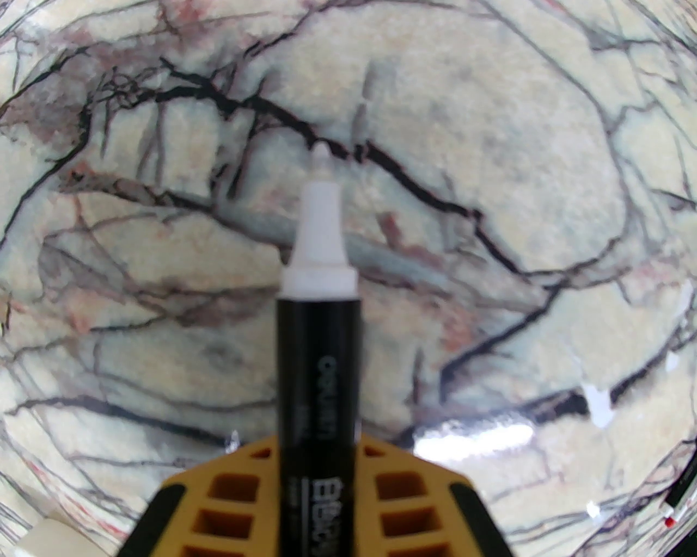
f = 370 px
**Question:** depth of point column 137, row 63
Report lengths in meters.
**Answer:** approximately 0.102 meters

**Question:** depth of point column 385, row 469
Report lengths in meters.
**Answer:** approximately 0.069 meters

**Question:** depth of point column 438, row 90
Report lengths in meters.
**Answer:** approximately 0.098 meters

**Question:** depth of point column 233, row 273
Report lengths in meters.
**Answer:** approximately 0.103 meters

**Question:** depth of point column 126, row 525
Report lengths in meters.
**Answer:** approximately 0.110 meters

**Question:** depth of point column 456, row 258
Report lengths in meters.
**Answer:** approximately 0.100 meters

